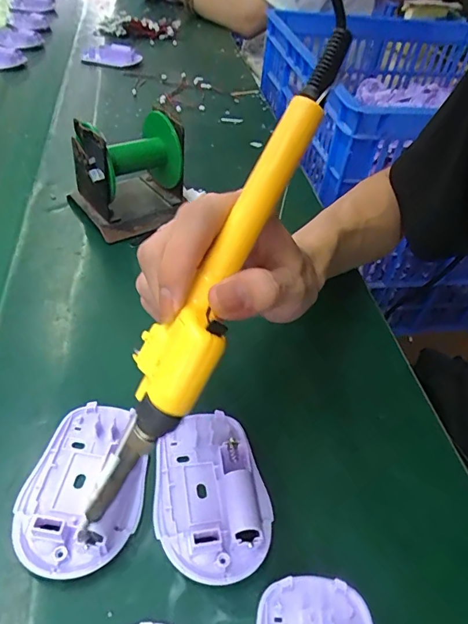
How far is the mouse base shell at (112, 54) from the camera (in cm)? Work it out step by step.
Endpoints: (84, 52), (142, 59)
Physical span ≈ 9.8 cm
Apparent span = √((142 − 84)² + (59 − 52)²) = 58 px
Focal length ≈ 460 px
Distance from the camera = focal length × physical span ÷ apparent span = 460 × 9.8 ÷ 58 = 77.7 cm
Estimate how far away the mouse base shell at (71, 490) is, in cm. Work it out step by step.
Endpoints: (131, 412), (33, 574)
Physical span ≈ 10.4 cm
Apparent span = √((131 − 33)² + (574 − 412)²) = 189 px
Distance from the camera = focal length × physical span ÷ apparent span = 460 × 10.4 ÷ 189 = 25.3 cm
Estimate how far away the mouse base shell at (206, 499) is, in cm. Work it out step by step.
Endpoints: (215, 411), (215, 586)
Physical span ≈ 9.7 cm
Apparent span = 586 − 411 = 175 px
Distance from the camera = focal length × physical span ÷ apparent span = 460 × 9.7 ÷ 175 = 25.5 cm
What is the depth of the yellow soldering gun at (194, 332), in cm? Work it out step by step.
Endpoints: (349, 38), (81, 533)
Physical span ≈ 24.8 cm
Apparent span = √((349 − 81)² + (533 − 38)²) = 563 px
Distance from the camera = focal length × physical span ÷ apparent span = 460 × 24.8 ÷ 563 = 20.3 cm
